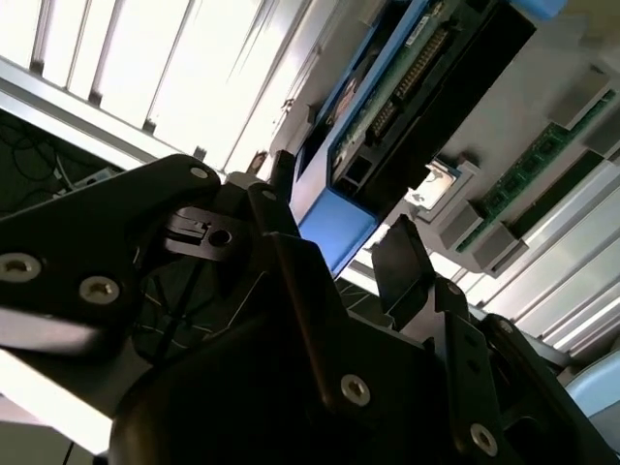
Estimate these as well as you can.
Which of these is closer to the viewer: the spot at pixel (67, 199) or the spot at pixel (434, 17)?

the spot at pixel (67, 199)

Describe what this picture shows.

A black robot gripper is in front of a blue holder with circuit boards in it and a grey fixture holding a green memory module, with bright ribbed metal surfaces around them.

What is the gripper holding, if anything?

Nothing, as far as can be seen

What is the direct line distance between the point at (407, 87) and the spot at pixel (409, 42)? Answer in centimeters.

2.4 cm

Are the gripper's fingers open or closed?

The gripper's fingers are open, with a gap between them.

